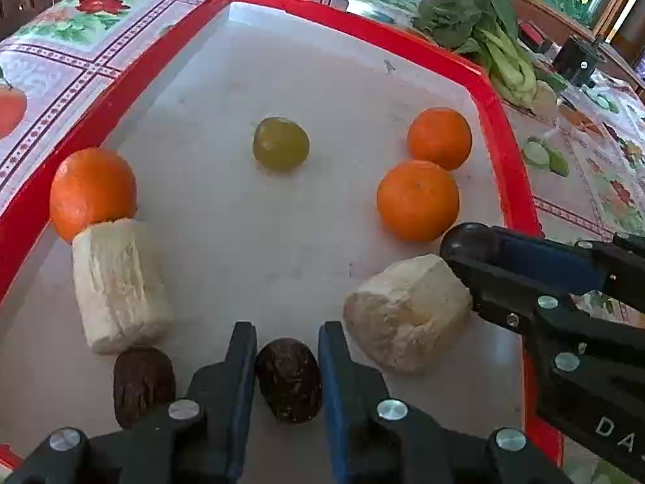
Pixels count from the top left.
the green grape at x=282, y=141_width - 1.0 inches
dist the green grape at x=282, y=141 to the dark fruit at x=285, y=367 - 3.9 inches
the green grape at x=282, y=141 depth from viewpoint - 6.6 inches
